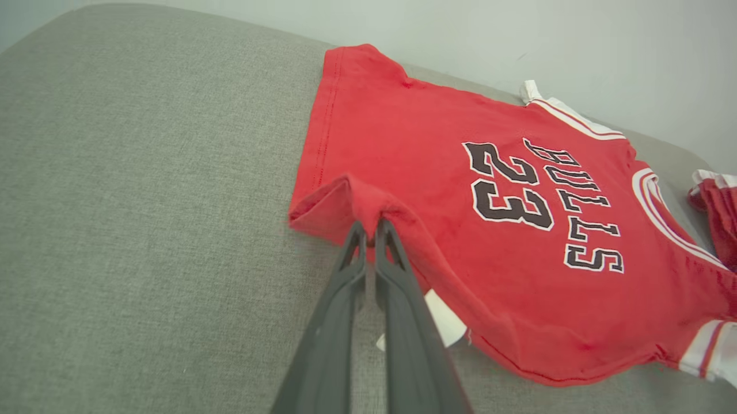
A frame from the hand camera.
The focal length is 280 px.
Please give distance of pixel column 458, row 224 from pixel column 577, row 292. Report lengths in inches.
4.1 in

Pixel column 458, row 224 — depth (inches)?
8.3 in

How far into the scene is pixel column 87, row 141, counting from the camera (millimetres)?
185 mm

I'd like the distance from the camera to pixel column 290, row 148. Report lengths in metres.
0.216 m

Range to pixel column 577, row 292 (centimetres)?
20.5 cm

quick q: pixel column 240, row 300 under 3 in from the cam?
nope

